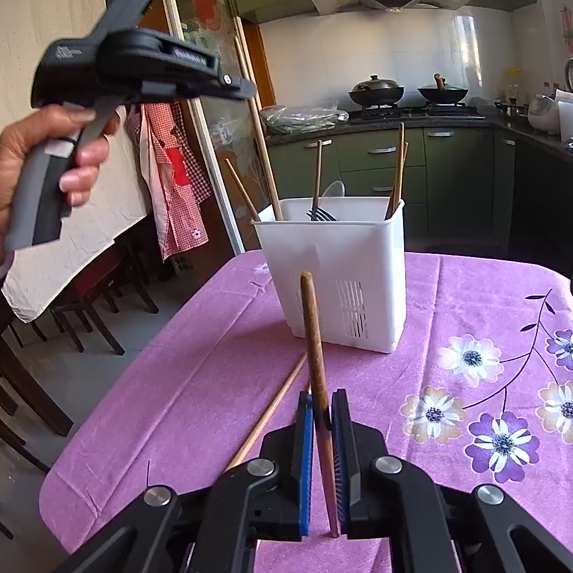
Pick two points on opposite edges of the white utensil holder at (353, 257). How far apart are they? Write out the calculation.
Real size: about 16.0 cm
Edges: (328, 197), (331, 342)
Size in the image = sqrt((331 - 328)^2 + (342 - 197)^2) = 145 px
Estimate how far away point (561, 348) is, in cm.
30.0
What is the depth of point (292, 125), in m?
1.557
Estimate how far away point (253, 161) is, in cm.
155.7
